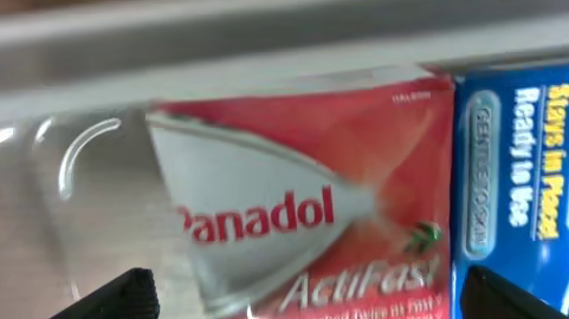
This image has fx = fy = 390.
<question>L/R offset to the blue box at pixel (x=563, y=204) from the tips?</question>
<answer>right: 7 cm</answer>
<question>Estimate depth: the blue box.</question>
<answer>around 10 cm</answer>
